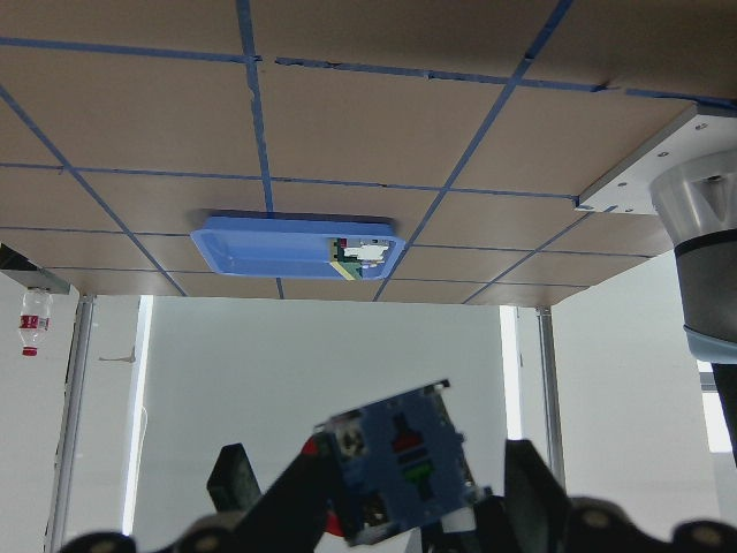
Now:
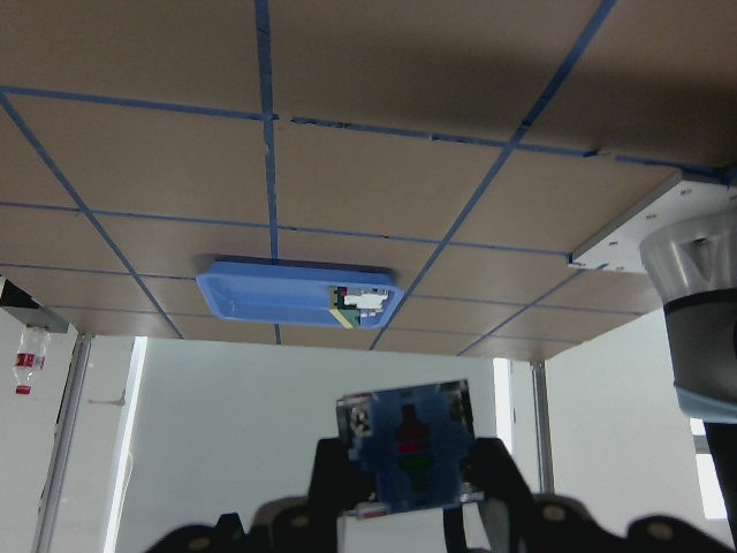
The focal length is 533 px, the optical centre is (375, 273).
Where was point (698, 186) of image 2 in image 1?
[714, 120]
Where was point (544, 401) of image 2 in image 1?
[549, 346]
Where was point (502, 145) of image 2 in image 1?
[504, 82]
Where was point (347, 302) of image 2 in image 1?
[347, 254]
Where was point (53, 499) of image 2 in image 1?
[68, 455]
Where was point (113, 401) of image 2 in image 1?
[123, 358]
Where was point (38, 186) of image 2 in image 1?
[17, 144]
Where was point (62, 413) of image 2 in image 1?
[70, 372]
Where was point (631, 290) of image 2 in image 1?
[641, 233]
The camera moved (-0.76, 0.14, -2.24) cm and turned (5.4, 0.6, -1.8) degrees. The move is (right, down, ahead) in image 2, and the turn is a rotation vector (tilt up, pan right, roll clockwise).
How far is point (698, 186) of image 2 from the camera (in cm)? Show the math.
Match in image 1: (714, 120)
Lens distortion: small
Corrected for the turn = (714, 120) rotated by (-5.4, -0.6, 1.8) degrees = (703, 184)
Disparity in x = 703 - 698 = 5 px, too small to triangulate
Depth ≈ 57.2 cm
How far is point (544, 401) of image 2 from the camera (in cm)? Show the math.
Match in image 1: (549, 346)
Lens distortion: small
Corrected for the turn = (549, 346) rotated by (-5.4, -0.6, 1.8) degrees = (543, 403)
Disparity in y = 403 - 401 = 2 px, too small to triangulate
Depth ≈ 150.3 cm
